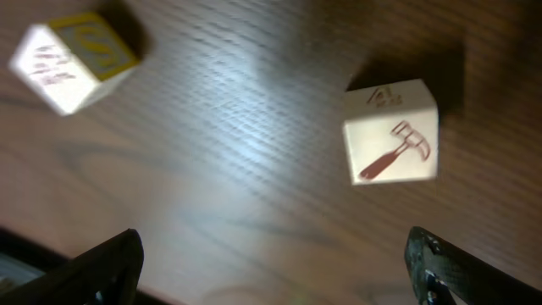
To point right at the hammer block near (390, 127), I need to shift 4.3 centimeters right and 3.9 centimeters up.
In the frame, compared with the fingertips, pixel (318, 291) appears lower.
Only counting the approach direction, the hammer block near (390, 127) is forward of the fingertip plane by 1.9 centimeters.
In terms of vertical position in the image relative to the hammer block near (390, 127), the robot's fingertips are further down.
